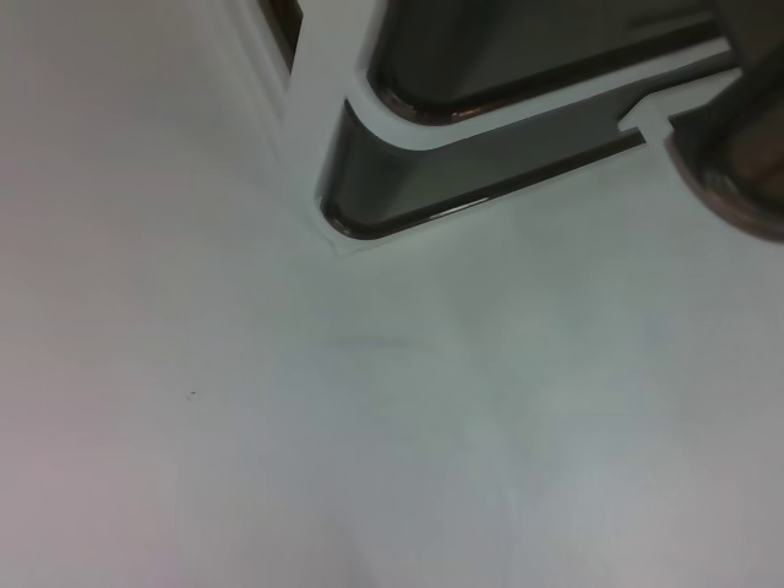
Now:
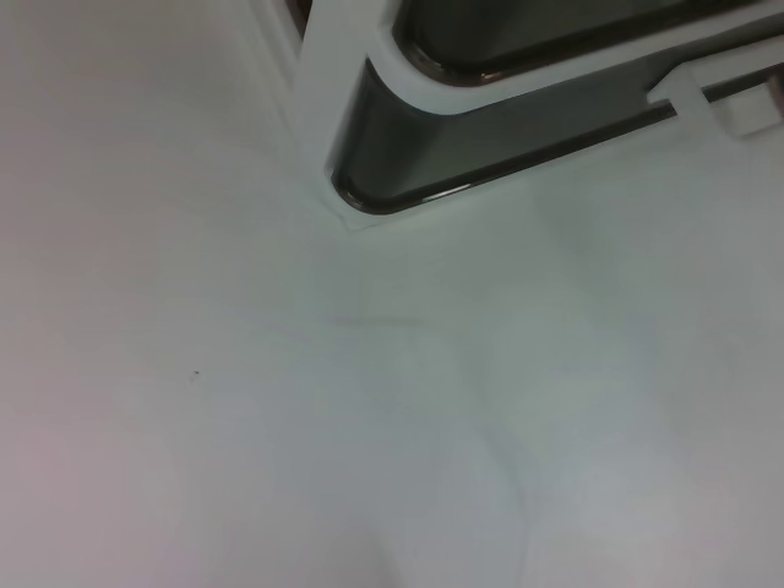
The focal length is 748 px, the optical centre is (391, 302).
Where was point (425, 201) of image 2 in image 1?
[411, 226]
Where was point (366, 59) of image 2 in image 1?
[345, 100]
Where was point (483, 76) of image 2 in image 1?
[454, 115]
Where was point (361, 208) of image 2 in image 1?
[349, 234]
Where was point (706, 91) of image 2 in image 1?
[672, 119]
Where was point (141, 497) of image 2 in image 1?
[142, 512]
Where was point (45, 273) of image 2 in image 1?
[51, 299]
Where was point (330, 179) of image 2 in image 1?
[319, 206]
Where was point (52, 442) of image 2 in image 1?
[57, 460]
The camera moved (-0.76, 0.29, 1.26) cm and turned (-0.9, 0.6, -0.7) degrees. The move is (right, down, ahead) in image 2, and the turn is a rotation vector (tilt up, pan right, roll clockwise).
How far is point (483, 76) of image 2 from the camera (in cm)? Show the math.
In image 1: (454, 115)
Lens distortion: small
With the camera's turn undone = (454, 115) rotated by (0.9, -0.6, 0.7) degrees = (449, 103)
Shift in x = 449 − 483 = -34 px
Pixels from centre = 449 − 391 = 58 px
Depth = (focal length × move right − pixels from centre × move ahead) / shift = (748 × (-0.76) − 58 × 1.26) / (-34) = (-568.48 − 73.08) / (-34) = -641.56 / (-34) = 18.9 cm
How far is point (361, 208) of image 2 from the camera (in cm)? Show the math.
In image 1: (349, 234)
Lens distortion: small
With the camera's turn undone = (349, 234) rotated by (0.9, -0.6, 0.7) degrees = (342, 222)
Shift in x = 342 − 361 = -19 px
Pixels from centre = 342 − 391 = -49 px
Depth = (focal length × move right − pixels from centre × move ahead) / shift = (748 × (-0.76) − (-49) × 1.26) / (-19) = (-568.48 − (-61.74)) / (-19) = -506.74 / (-19) = 26.7 cm
